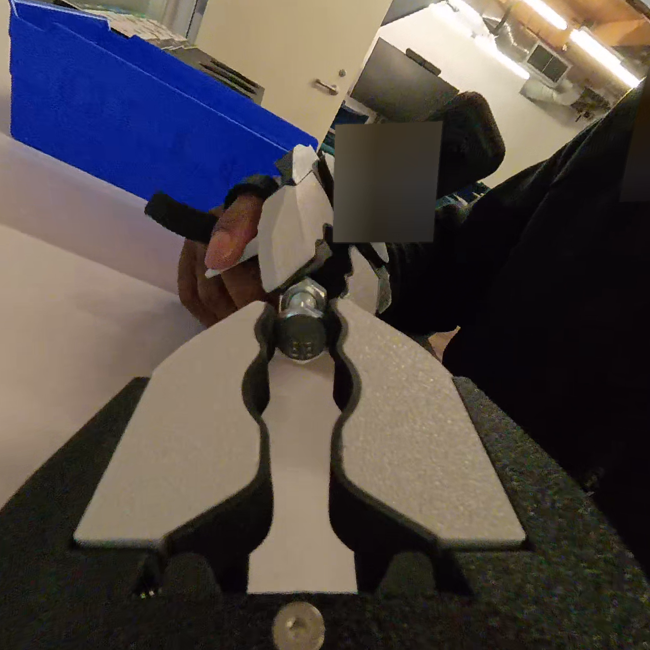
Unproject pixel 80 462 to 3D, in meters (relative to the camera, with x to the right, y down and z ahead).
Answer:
(-0.044, 0.024, 0.072)

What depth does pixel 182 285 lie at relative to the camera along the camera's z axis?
260mm

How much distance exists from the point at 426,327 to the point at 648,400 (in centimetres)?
22.3

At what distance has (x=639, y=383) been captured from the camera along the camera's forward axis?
246 mm

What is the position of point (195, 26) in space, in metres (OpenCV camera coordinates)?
(-0.772, -1.747, 2.537)

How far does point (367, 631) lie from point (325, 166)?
0.212 metres

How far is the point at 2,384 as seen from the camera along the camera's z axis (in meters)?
0.173

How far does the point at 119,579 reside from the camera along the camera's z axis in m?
0.055

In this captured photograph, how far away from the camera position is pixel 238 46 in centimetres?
253.1

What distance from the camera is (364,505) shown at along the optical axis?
68 millimetres

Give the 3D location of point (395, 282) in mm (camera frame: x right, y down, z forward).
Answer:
(63, -38, 399)

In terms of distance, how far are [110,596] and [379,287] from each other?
19.6cm

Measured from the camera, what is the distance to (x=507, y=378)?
0.332 m

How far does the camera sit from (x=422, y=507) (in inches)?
2.69

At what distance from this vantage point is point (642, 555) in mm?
223
